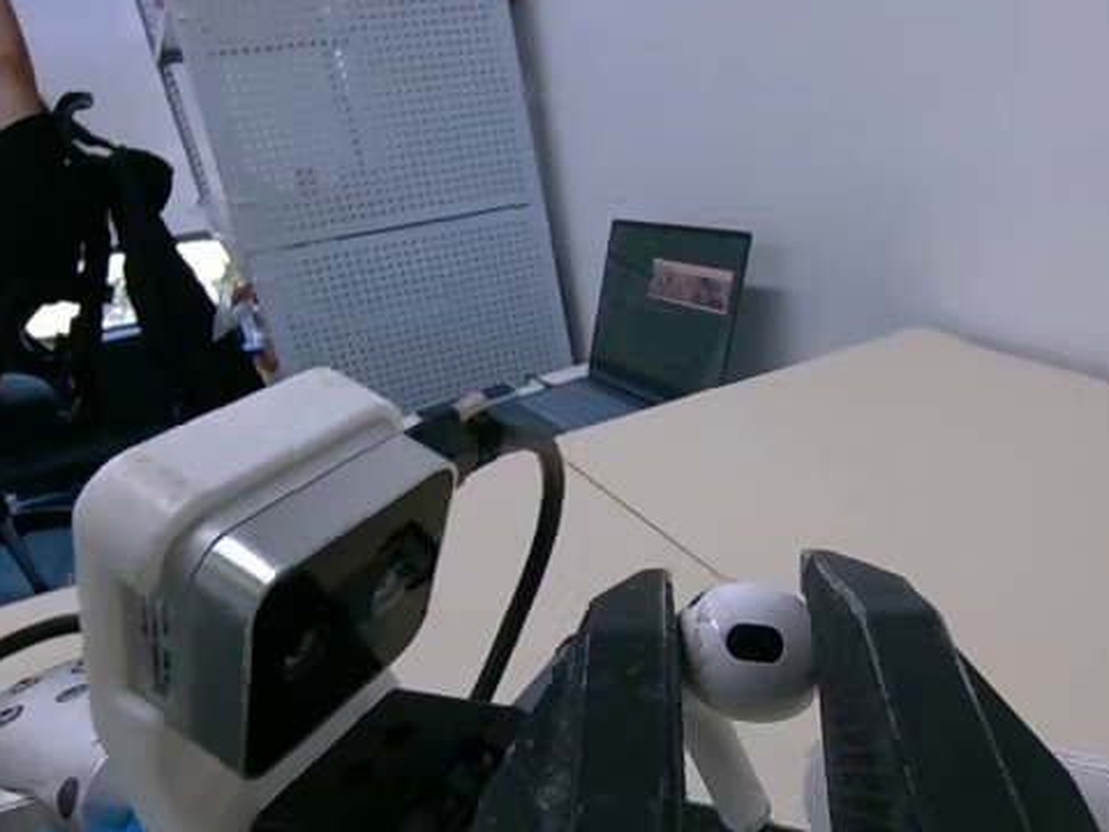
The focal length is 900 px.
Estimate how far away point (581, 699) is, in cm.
7.3
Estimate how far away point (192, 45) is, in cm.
123.4
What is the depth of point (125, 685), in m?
0.122
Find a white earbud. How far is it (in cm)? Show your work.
Location: (747, 632)
Opposite edges: (744, 583), (754, 827)
Size in pixels = √((754 − 744)² + (827 − 583)²) = 244 px
Actual size ≈ 2.9 cm
Depth = focal length × actual size / size in pixels = 900 × 2.9 / 244 = 10.7 cm
